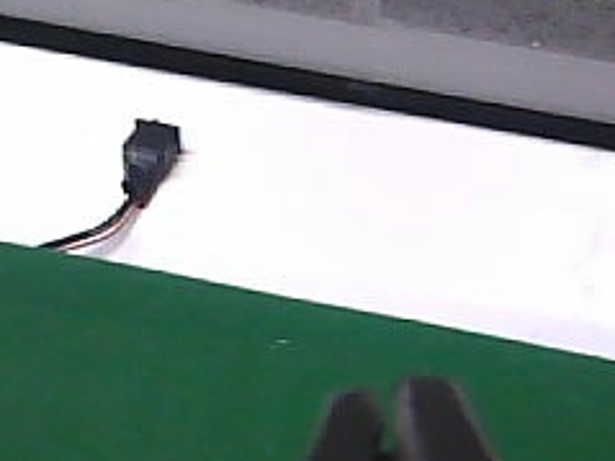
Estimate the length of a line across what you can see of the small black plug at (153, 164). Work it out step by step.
Physical size ≈ 3.3 cm
Endpoints: (153, 122), (153, 197)
Size in the image = 197 − 122 = 75 px
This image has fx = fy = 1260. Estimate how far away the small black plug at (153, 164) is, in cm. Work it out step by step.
Depth = focal length × physical size ÷ size in the image = 1260 × 3.3 ÷ 75 = 55.4 cm
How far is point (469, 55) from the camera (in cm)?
55.0
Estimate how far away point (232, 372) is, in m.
0.378
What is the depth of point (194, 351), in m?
0.383
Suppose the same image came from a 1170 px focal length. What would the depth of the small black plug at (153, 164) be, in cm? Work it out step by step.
Depth = focal length × physical size ÷ size in the image = 1170 × 3.3 ÷ 75 = 51.5 cm
